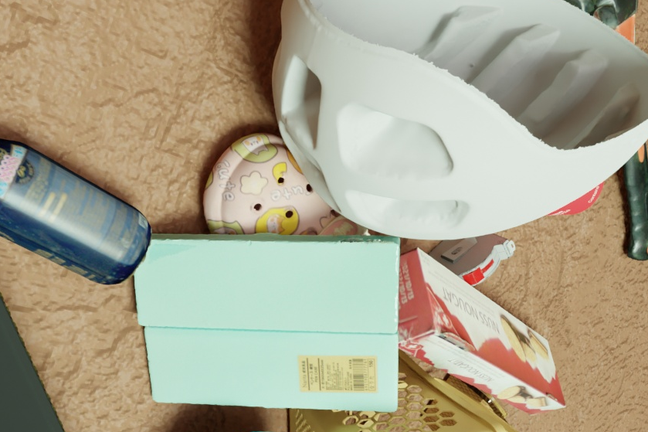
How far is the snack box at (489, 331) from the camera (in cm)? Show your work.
Edges: (398, 287), (563, 406)
Real size: about 17.7 cm
Size in pixels = sqrt((563 - 398)^2 + (406 - 287)^2) = 203 px
Focal length: about 710 px
Distance = focal length * real size / size in pixels = 710 * 17.7 / 203 = 61.9 cm
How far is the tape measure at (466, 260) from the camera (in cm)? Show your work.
Edges: (428, 254), (513, 254)
Real size: about 7.6 cm
Size in pixels = 513 - 428 = 85 px
Distance = focal length * real size / size in pixels = 710 * 7.6 / 85 = 63.5 cm
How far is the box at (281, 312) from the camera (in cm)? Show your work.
Edges: (136, 316), (398, 321)
Real size: about 18.6 cm
Size in pixels = sqrt((398 - 136)^2 + (321 - 316)^2) = 262 px
Distance = focal length * real size / size in pixels = 710 * 18.6 / 262 = 50.4 cm
